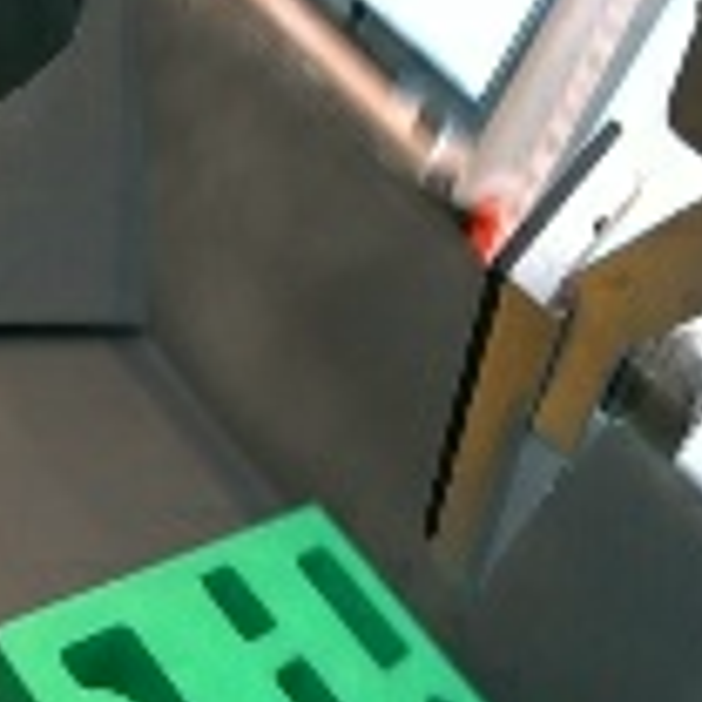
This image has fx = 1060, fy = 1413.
Which sits further from the lens, point (158, 664) or point (313, 138)? Answer in a sentence.

Comparing how far point (313, 138) and point (158, 664) are from the camera, the farther is point (313, 138).

Work out how far point (361, 637) is from the camera's viewpoint. Answer in a sentence.

The distance between the lens and point (361, 637) is 47.1 centimeters.

How much greater is the camera distance to point (239, 327) than to point (266, 664)? Answer in a sentence.

Along the optical axis, point (239, 327) lies beyond point (266, 664) by 24.8 centimeters.

am i right that point (23, 23) is further from camera than point (307, 347)
Write 1 for yes and 0 for no.

0

Please give distance of point (158, 664) from point (307, 347). Answer in a sentence.

A straight line from point (158, 664) to point (307, 347) would be 29.1 centimeters long.

